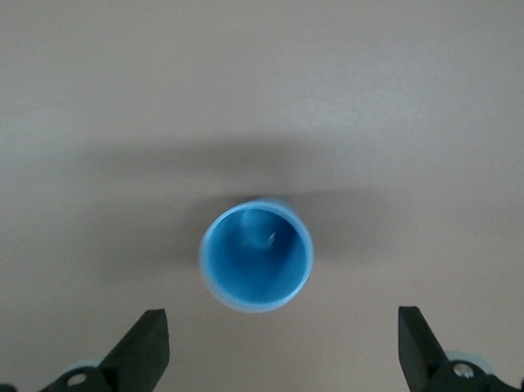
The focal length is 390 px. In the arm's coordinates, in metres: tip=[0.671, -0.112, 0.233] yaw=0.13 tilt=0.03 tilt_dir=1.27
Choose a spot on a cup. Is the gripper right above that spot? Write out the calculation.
Cup: at (256, 256)
Going straight down, the gripper lands at: (293, 211)
Offset right in the image ≈ -0.037 m
Offset up in the image ≈ -0.045 m
Image right, in the arm's axes = (cos(yaw), sin(yaw)) = (cos(0.13), sin(0.13)) = (0.992, 0.130)
Image up, in the arm's axes = (-sin(yaw), cos(yaw)) = (-0.130, 0.992)
Move = offset right × image right + offset up × image up = -0.037 × (0.992, 0.130) + (-0.045) × (-0.130, 0.992) = (-0.031, -0.049) m
Goal = tip + move = (0.671, -0.112) + (-0.031, -0.049) = (0.640, -0.161) m
Length of the move = √((-0.031)² + (-0.049)²) = 0.058 m
Lined up (within 0.02 m)? 0.058 ≥ 0.02, so no
